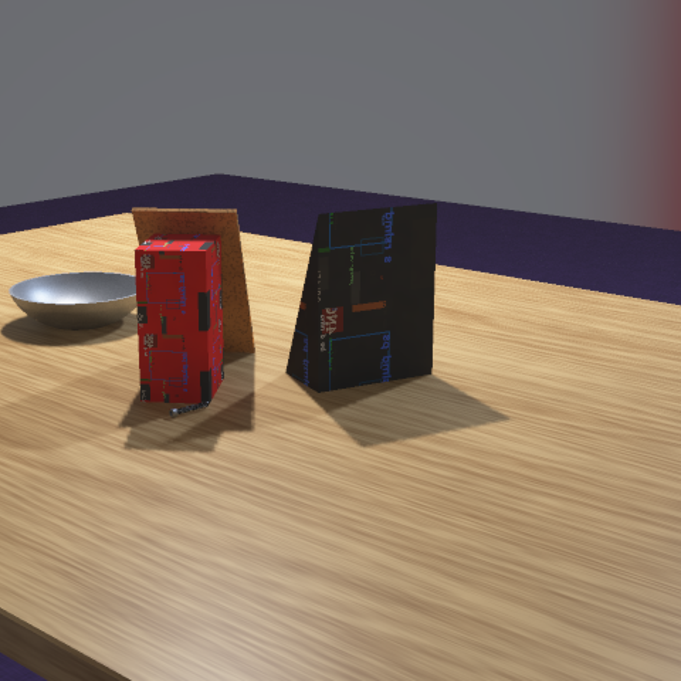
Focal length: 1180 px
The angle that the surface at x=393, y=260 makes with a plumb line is 0°.
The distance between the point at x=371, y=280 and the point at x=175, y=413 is 0.208 metres.
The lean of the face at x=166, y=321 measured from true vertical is 0°.
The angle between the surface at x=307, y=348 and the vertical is 0°.
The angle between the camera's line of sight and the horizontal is 16°.
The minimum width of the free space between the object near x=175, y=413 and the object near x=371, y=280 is 0.102 metres.
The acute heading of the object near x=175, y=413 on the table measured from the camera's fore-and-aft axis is 48°.
